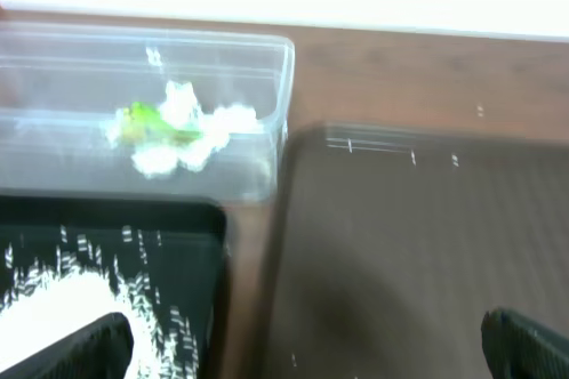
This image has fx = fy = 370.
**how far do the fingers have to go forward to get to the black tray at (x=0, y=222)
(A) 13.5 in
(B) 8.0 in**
B

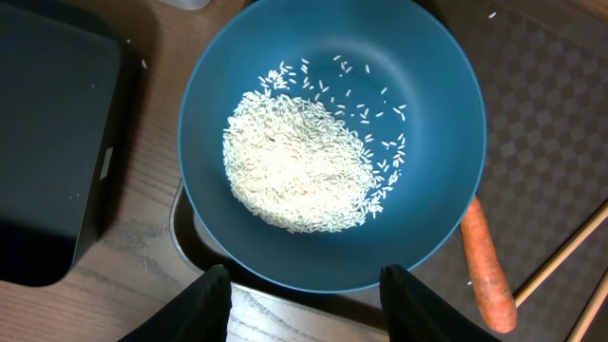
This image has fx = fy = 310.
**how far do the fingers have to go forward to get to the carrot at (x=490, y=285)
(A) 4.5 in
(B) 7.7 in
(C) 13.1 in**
A

